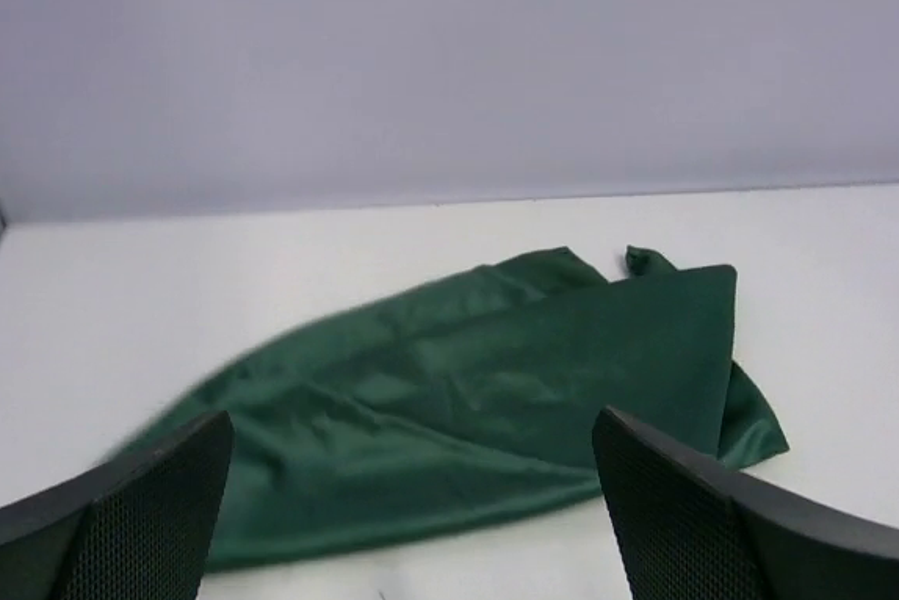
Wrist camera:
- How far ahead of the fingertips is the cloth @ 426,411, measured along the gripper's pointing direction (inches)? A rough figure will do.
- 5 in.
